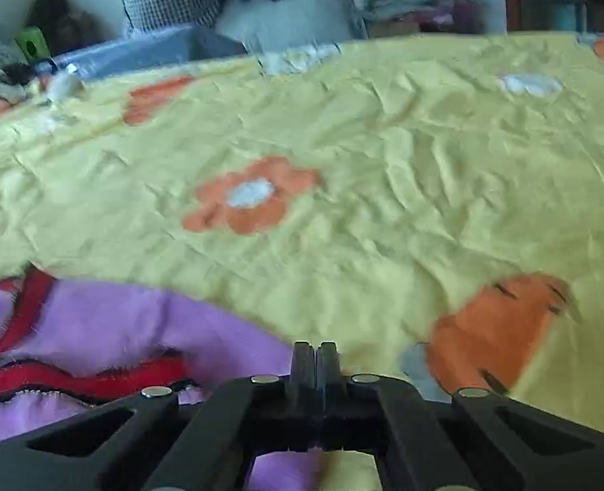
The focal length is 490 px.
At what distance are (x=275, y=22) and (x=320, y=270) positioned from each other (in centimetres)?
176.2

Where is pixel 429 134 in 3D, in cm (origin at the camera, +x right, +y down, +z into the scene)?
(9.7, -8.5, 36.2)

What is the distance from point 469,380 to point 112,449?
155 mm

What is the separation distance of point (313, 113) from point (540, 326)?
30.4cm

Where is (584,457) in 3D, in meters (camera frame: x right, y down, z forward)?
(0.042, 0.032, 0.059)

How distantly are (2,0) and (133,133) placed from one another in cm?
269.9

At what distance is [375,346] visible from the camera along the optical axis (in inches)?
8.43

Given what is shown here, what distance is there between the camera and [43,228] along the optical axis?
387mm

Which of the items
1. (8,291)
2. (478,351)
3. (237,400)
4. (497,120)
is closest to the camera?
(237,400)

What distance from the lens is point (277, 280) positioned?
0.876 ft

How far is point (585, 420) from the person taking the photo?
0.515 feet

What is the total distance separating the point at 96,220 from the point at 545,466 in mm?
374

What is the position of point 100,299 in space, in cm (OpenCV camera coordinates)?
(-12.0, 3.2, 27.7)

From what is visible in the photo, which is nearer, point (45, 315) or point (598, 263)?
point (598, 263)

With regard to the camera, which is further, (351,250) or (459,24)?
(459,24)

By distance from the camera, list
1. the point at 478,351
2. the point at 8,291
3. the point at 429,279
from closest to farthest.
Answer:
the point at 478,351 → the point at 429,279 → the point at 8,291

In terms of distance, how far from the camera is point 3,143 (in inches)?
24.46

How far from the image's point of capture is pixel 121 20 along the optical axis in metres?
2.553

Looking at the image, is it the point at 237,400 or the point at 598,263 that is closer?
the point at 237,400

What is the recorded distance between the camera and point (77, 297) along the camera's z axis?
0.932 ft

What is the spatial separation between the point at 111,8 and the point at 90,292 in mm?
2838

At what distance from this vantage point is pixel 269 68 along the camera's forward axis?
591mm

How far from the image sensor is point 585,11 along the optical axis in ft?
9.418
